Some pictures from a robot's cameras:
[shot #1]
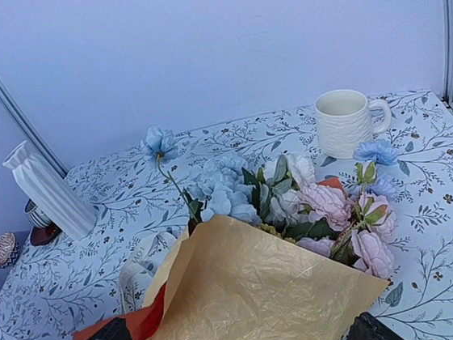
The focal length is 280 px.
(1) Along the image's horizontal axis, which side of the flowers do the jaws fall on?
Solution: left
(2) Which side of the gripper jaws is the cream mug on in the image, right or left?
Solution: right
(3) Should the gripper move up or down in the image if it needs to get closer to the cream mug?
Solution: up
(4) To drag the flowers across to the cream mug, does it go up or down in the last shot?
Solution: up
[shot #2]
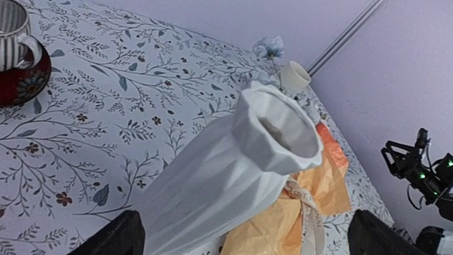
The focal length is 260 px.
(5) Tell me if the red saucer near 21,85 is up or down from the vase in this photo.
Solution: up
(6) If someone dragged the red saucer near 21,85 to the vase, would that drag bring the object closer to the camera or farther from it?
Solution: closer
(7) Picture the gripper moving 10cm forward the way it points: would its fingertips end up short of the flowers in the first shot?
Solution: yes
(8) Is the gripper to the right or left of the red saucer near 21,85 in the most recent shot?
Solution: right
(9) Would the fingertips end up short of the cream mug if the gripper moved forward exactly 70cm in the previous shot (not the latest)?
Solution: no
